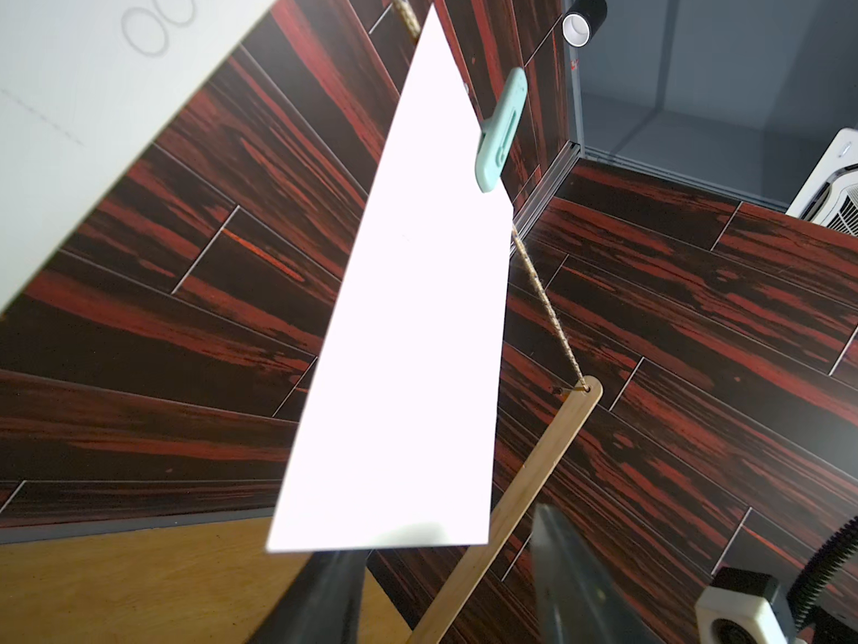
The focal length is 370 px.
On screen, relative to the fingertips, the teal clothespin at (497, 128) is higher.
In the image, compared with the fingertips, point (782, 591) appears lower.
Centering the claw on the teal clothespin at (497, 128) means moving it 24 millimetres to the right and 84 millimetres up.
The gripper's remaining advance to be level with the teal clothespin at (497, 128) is 118 millimetres.
